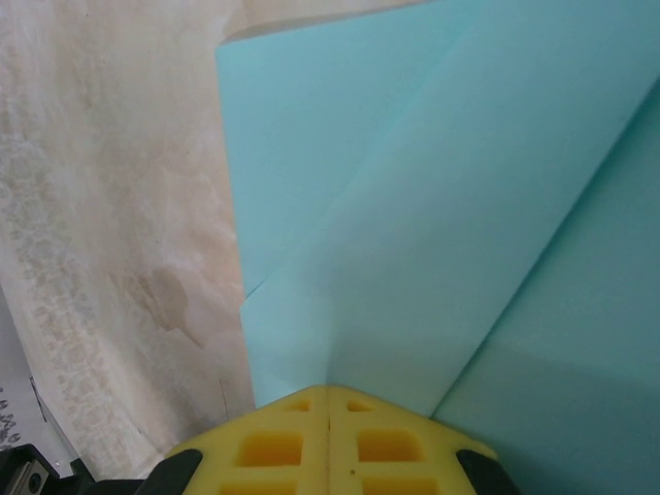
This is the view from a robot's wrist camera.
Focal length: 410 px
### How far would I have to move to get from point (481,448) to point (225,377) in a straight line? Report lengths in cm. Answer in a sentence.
A straight line from point (481,448) to point (225,377) would be 8.8 centimeters long.

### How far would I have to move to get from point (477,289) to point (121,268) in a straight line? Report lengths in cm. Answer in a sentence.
A straight line from point (477,289) to point (121,268) would be 15.3 centimeters long.

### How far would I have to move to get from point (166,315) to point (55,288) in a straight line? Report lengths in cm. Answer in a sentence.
A straight line from point (166,315) to point (55,288) would be 17.8 centimeters long.

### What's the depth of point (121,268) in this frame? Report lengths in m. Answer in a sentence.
Point (121,268) lies at roughly 0.168 meters from the camera.

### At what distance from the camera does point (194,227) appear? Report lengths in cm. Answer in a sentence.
Seen from the camera, point (194,227) lies at a depth of 11.5 centimeters.

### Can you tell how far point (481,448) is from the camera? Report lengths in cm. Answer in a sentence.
Looking through the camera, point (481,448) is about 6.3 centimeters away.

